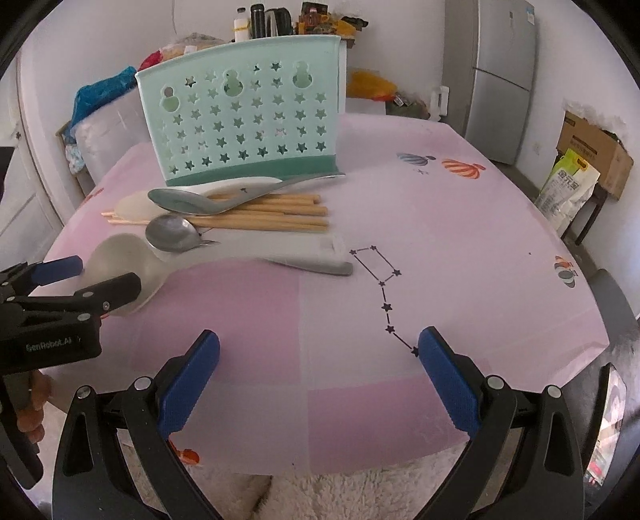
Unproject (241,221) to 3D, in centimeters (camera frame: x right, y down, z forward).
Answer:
(-5.8, -3.3, 18.0)

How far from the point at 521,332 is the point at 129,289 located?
9.45 inches

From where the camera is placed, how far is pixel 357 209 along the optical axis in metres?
0.20

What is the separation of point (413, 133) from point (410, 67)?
1953mm

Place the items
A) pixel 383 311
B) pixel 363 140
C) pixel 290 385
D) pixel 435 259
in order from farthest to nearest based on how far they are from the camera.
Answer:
pixel 363 140 → pixel 435 259 → pixel 383 311 → pixel 290 385

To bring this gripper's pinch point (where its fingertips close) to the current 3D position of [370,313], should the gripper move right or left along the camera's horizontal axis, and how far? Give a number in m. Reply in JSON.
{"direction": "right", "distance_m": 0.027}

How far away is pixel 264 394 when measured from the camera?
0.10 m

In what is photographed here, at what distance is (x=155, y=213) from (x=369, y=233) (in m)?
0.18

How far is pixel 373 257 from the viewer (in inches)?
6.17

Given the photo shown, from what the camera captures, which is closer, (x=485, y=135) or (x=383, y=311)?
(x=383, y=311)

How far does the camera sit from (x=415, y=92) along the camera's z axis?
5.466ft

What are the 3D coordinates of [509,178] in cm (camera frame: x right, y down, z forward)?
(143.5, -64.1, 133.1)

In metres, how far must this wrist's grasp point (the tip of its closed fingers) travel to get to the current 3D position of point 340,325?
0.01

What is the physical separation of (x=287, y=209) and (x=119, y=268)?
0.437 ft

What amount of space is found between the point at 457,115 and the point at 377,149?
183.3 centimetres

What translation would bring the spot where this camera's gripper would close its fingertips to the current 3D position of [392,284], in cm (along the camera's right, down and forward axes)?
(4.3, -2.5, 1.1)

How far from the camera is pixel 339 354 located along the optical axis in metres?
0.11

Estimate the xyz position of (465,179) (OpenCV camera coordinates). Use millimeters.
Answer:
(180, -103, 247)

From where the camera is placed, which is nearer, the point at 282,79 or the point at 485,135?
the point at 282,79

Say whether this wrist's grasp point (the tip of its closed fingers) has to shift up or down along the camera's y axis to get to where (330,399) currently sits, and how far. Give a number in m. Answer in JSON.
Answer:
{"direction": "down", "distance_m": 0.022}

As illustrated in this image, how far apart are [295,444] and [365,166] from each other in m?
0.26

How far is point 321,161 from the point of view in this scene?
8.77 inches

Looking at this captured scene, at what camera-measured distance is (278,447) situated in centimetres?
8.0

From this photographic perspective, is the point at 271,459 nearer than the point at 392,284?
Yes

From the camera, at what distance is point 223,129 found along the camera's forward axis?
0.600ft

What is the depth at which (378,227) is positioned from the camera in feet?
0.58

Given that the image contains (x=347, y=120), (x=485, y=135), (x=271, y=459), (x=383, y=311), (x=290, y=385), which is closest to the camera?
(x=271, y=459)
